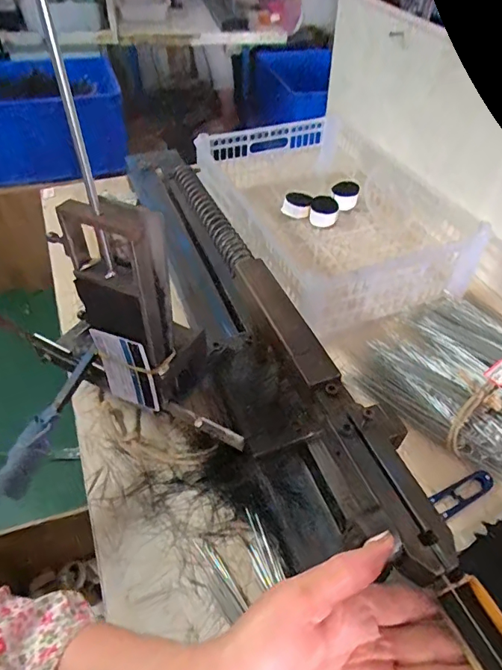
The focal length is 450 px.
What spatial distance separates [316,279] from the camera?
524mm

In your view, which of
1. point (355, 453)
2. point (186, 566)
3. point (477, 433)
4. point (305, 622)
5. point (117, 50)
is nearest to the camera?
point (305, 622)

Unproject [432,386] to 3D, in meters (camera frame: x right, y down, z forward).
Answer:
(0.207, 0.059, 0.521)

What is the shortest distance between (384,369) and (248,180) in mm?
448

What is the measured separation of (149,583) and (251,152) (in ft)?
2.081

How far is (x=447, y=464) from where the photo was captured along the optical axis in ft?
1.555

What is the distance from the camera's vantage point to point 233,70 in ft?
5.785

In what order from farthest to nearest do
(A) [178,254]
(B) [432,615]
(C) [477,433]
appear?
(A) [178,254] → (C) [477,433] → (B) [432,615]

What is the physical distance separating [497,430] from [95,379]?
0.421 metres

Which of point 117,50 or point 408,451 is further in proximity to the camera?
point 117,50

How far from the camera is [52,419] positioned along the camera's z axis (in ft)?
1.310

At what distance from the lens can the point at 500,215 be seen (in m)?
0.609

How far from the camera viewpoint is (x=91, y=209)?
298 millimetres

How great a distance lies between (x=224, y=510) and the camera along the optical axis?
1.441ft

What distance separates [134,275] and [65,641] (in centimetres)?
22.1

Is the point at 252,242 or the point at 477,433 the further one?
the point at 252,242

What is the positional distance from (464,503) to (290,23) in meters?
1.731

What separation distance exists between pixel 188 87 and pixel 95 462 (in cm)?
196.8

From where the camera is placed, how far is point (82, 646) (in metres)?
0.245

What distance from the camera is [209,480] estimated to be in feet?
1.497

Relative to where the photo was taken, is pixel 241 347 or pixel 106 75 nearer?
pixel 241 347

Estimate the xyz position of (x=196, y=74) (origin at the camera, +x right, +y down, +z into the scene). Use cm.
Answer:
(-23.0, -109.2, 189.5)

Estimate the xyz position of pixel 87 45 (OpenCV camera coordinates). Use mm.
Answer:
(-355, -628, 983)
